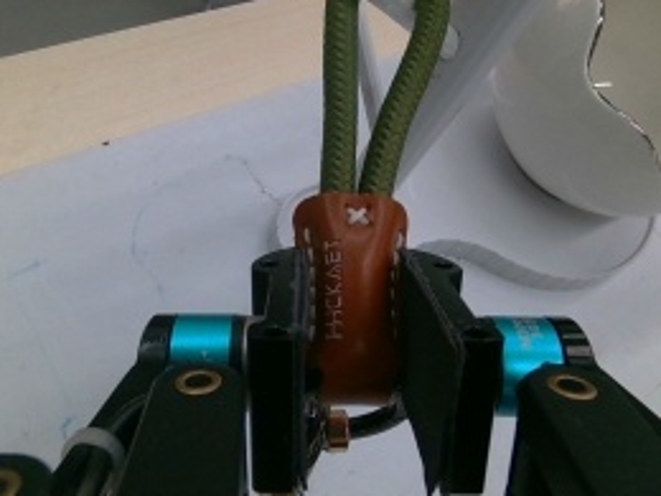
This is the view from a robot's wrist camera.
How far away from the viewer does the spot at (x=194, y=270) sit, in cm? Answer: It's about 24.5 cm away.
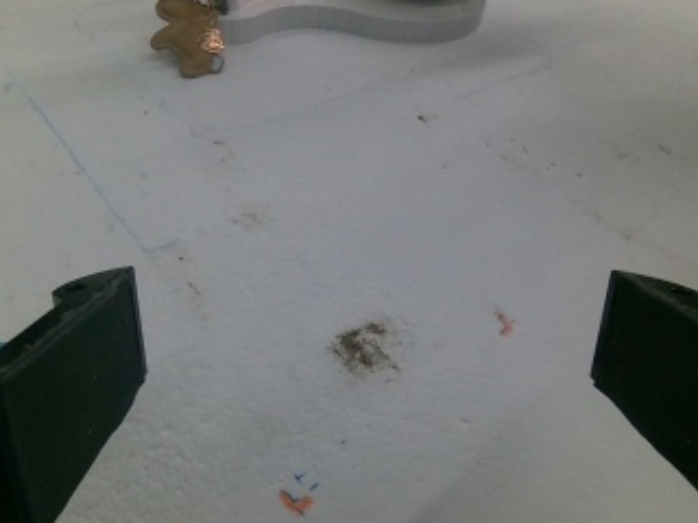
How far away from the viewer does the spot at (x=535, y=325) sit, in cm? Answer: It's about 18.1 cm away.
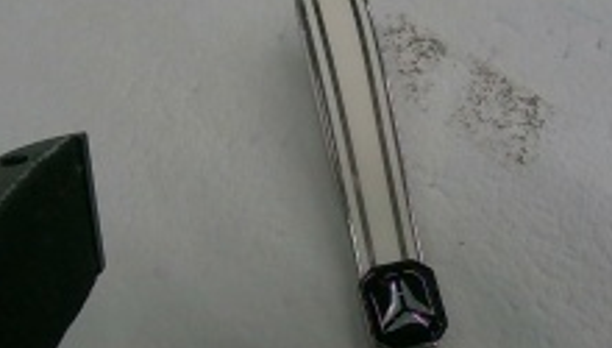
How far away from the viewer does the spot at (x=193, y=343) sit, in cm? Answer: It's about 13.2 cm away.
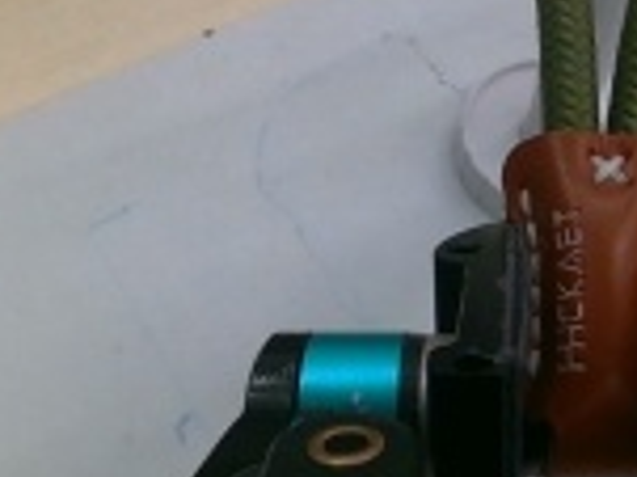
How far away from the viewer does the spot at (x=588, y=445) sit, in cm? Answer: It's about 8.5 cm away.
